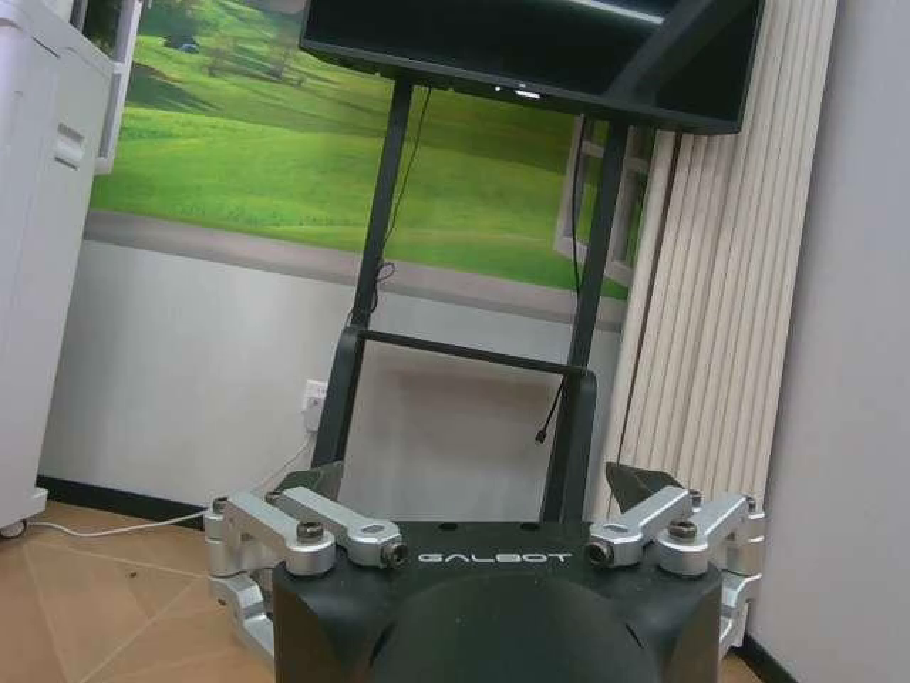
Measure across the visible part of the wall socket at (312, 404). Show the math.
Actual size: about 12.7 cm
Edge pixels: (307, 430), (317, 380)
Apparent size = sqrt((317 - 307)^2 + (430 - 380)^2) = 51 px
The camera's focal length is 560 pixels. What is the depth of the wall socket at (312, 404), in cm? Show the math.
Distance from the camera = focal length * actual size / apparent size = 560 * 12.7 / 51 = 139.5 cm
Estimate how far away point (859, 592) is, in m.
0.976
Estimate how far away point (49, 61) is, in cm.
100.4
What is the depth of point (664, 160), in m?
1.274
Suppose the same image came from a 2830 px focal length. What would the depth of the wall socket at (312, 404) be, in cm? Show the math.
Distance from the camera = focal length * actual size / apparent size = 2830 * 12.7 / 51 = 704.7 cm
